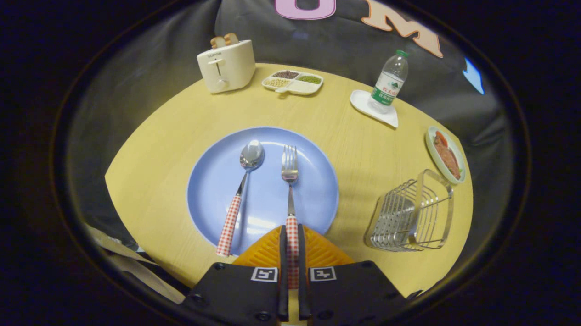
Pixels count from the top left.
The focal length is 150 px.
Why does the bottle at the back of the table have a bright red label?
The label isn't bright red; it is green and white.

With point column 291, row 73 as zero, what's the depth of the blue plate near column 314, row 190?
-20.9cm

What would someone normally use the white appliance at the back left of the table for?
It's a toaster, so it's normally used for browning slices of bread.

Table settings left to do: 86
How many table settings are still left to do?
There are 86 table settings left to do.

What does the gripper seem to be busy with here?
Handling cutlery on a plate

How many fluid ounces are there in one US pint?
One US pint is 16 US fluid ounces.

